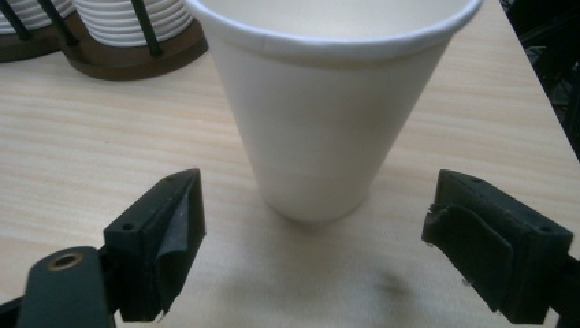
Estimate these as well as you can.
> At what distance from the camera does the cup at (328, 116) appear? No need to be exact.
Roughly 71 mm from the viewpoint.
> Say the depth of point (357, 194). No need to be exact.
Close to 118 mm.
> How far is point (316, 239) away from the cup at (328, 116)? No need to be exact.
Somewhere around 68 mm.
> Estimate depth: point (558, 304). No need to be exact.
Looks like 61 mm.
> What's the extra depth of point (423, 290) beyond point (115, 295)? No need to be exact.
Approximately 47 mm.
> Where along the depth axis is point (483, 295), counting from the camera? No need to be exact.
Approximately 74 mm.
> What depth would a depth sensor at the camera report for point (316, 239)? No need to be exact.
Roughly 124 mm from the viewpoint.
